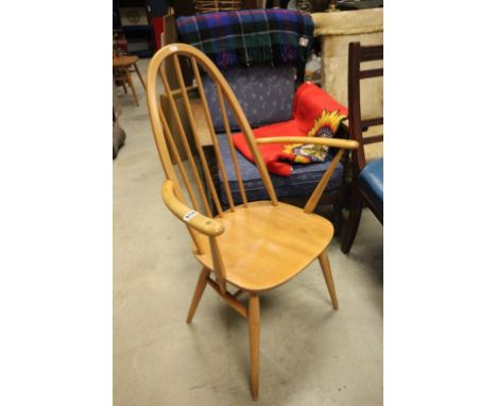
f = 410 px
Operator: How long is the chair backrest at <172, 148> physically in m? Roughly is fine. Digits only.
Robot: 0.6
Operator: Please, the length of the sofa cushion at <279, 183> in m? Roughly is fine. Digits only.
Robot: 0.5
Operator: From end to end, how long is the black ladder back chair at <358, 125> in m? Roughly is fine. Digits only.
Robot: 0.8
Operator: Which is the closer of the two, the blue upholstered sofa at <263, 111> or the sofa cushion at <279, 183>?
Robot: sofa cushion
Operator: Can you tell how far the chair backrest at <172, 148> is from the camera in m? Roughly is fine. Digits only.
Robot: 1.3
